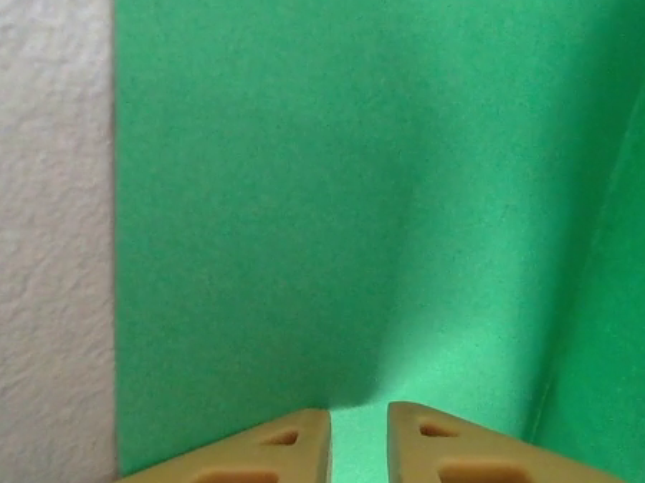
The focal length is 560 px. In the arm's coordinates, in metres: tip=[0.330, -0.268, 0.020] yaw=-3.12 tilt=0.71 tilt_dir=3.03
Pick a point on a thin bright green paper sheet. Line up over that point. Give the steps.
Thin bright green paper sheet: pixel (379, 83)
Spot straight below the gripper: (354, 428)
Gap right in the picture ≈ 0.004 m
Gap up in the picture ≈ 0.058 m
Picture right, in the arm's axes = (cos(yaw), sin(yaw)) = (cos(-3.12), sin(-3.12)) = (-1.000, -0.022)
Picture up, in the arm's axes = (-sin(yaw), cos(yaw)) = (0.022, -1.000)
Move = gap right · picture right + gap up · picture up = 0.004 · (-1.000, -0.022) + 0.058 · (0.022, -1.000) = (-0.003, -0.058) m
Target = tip + move = (0.330, -0.268) + (-0.003, -0.058) = (0.327, -0.326) m
Distance to move = √((-0.003)² + (-0.058)²) = 0.058 m
Lined up before the move (within 0.02 m)? 0.058 ≥ 0.02, so no
